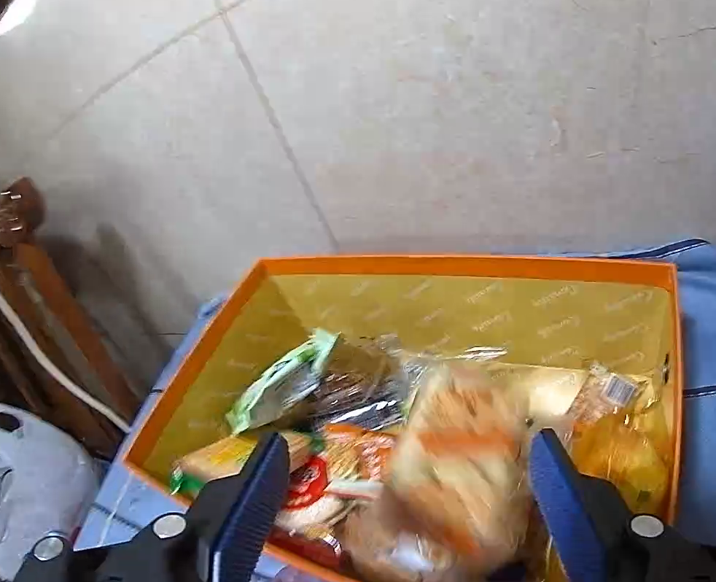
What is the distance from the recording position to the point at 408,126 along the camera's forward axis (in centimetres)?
33.9

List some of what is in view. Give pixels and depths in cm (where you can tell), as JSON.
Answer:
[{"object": "orange box", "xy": [554, 266], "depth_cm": 26.6}, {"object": "bread packet", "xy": [445, 475]}]

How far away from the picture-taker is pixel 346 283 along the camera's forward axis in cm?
36.6

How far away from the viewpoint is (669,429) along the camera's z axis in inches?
6.24

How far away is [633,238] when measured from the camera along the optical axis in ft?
1.074

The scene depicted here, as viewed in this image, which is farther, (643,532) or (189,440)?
(189,440)

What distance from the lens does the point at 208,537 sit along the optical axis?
72 millimetres

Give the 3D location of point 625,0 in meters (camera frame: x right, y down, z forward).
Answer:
(0.165, -0.197, 0.209)

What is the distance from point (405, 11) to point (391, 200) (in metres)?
0.170

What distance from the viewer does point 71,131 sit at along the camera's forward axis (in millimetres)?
461

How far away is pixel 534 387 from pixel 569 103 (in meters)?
0.219

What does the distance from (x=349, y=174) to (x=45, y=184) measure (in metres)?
0.514

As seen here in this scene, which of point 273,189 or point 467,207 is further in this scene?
point 273,189

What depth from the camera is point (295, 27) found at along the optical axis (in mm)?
305

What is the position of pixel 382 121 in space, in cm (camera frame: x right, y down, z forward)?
(1.7, -13.7, 34.4)

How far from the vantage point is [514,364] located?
1.130ft

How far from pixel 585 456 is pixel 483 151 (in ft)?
0.802

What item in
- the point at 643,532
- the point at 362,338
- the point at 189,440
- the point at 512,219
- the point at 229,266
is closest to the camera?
the point at 643,532
